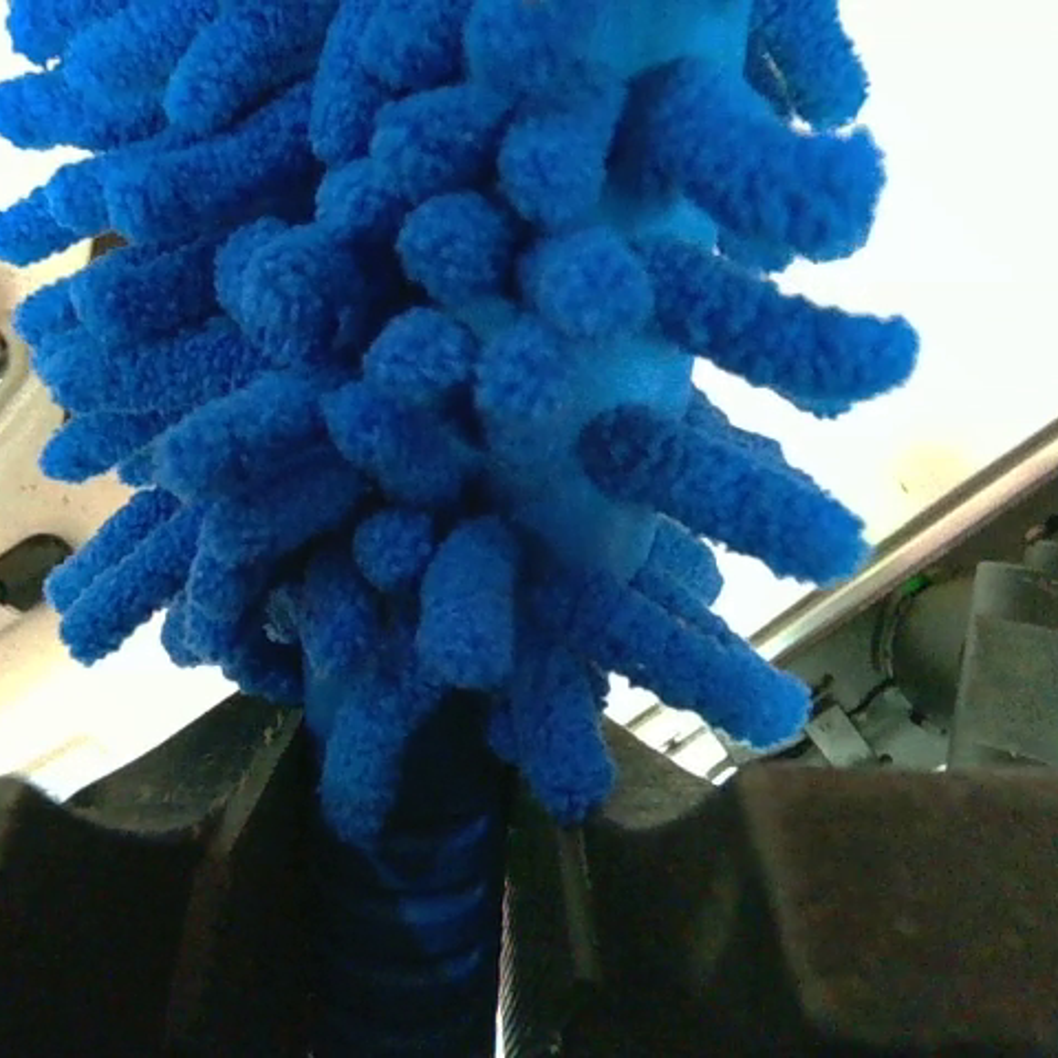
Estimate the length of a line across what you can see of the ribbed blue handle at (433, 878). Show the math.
Real span ≈ 2.1 cm
Endpoints: (318, 878), (503, 878)
Apparent span = 503 - 318 = 185 px
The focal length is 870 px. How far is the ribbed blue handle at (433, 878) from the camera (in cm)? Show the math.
Distance = focal length × real span / apparent span = 870 × 2.1 / 185 = 9.9 cm
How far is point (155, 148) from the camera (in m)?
0.085
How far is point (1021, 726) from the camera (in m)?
0.240
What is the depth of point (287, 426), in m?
0.077
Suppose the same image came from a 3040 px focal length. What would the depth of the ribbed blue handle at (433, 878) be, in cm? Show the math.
Distance = focal length × real span / apparent span = 3040 × 2.1 / 185 = 34.5 cm
